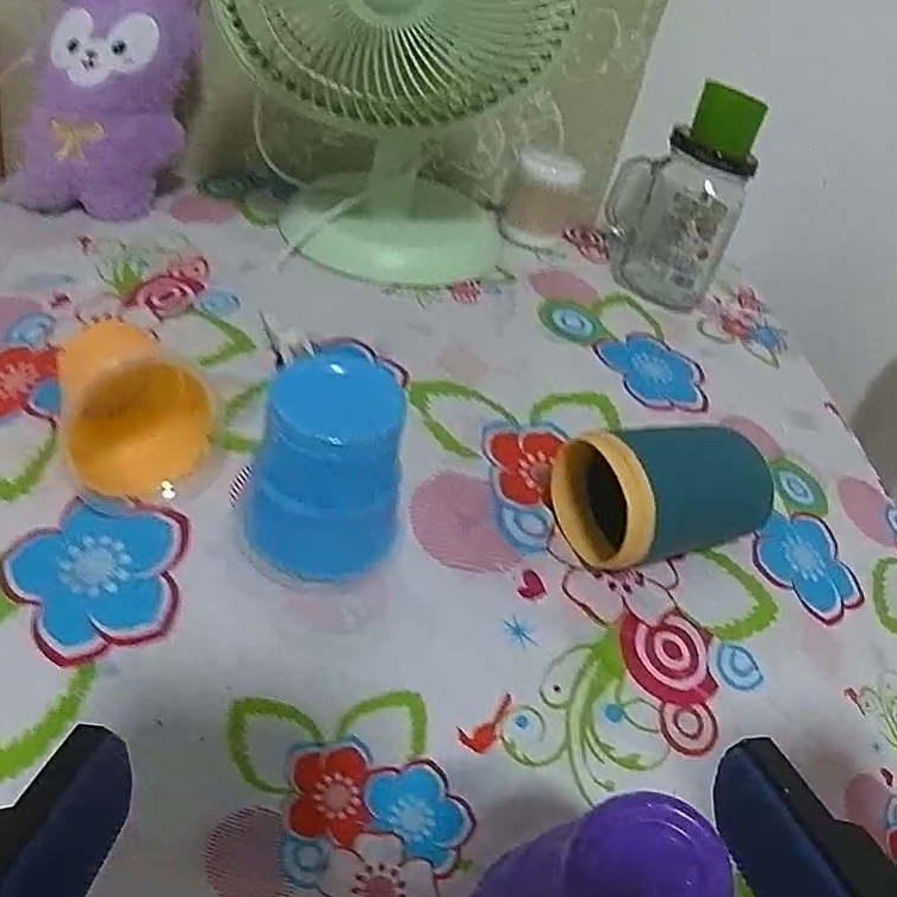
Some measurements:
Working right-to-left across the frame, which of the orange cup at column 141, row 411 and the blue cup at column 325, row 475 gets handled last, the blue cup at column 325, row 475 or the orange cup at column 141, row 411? the orange cup
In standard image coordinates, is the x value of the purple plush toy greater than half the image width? no
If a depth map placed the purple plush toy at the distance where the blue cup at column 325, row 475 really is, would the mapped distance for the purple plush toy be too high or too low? too low
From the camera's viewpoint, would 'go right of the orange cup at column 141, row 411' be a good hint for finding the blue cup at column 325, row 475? yes
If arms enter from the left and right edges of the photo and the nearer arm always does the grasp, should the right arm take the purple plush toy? no
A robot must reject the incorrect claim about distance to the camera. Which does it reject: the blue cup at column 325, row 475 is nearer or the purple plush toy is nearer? the purple plush toy is nearer
